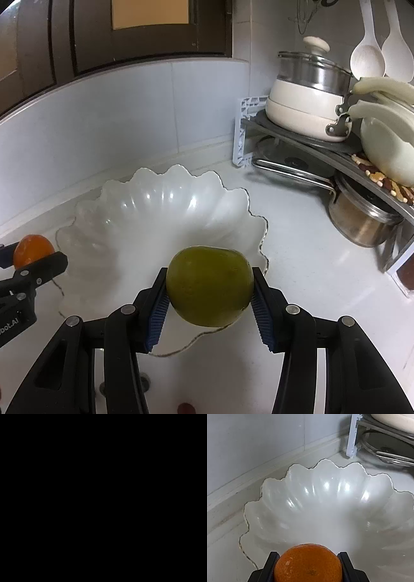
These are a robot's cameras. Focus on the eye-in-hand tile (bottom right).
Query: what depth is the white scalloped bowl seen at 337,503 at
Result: In camera coordinates, the white scalloped bowl seen at 337,503 has a depth of 31.5 cm.
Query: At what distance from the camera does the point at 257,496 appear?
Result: In camera coordinates, the point at 257,496 has a depth of 33.2 cm.
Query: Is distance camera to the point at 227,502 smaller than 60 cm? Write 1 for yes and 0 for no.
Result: 1
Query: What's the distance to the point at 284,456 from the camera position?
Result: Looking through the camera, the point at 284,456 is about 36.0 cm away.
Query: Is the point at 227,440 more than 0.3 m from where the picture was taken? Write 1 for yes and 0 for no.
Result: 0
